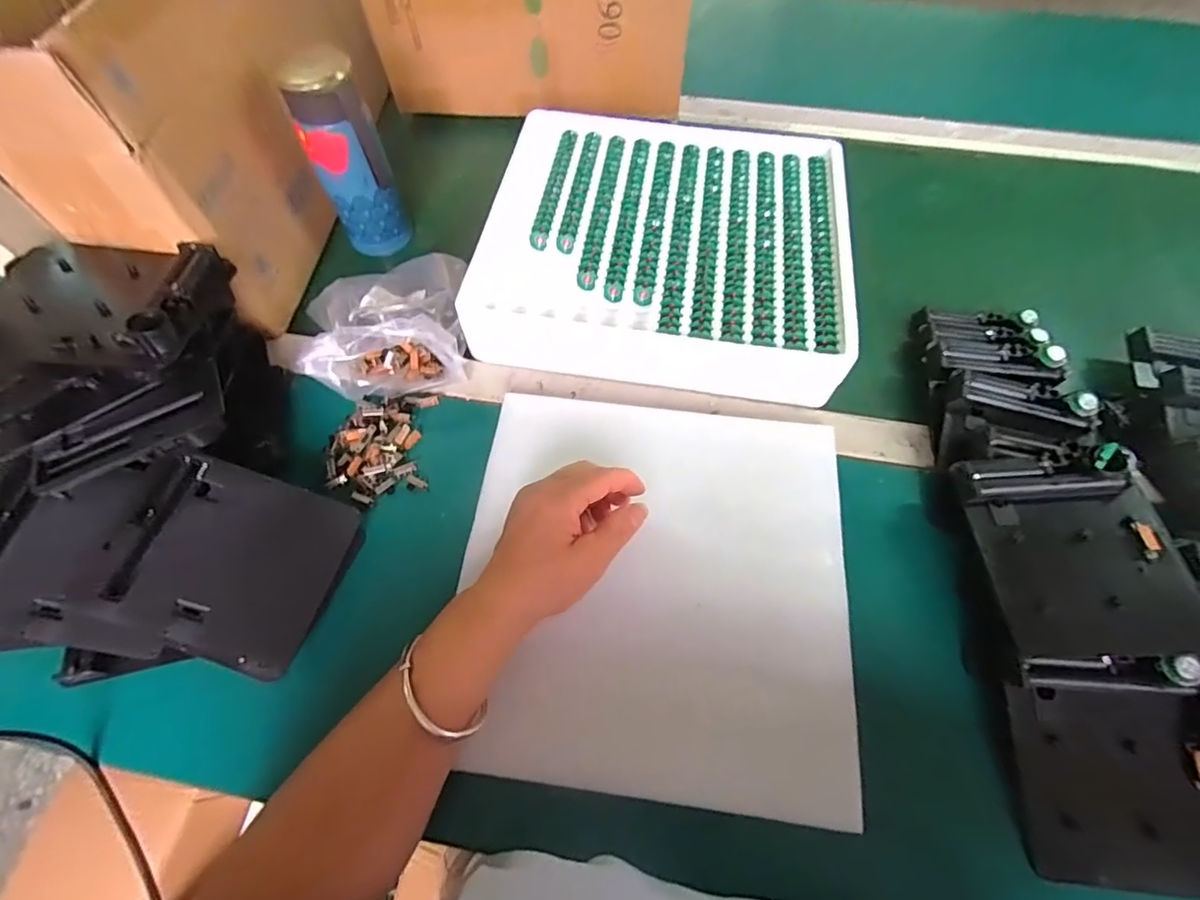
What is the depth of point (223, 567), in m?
0.34
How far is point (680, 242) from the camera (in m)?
0.48
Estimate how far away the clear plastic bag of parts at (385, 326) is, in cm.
46.0
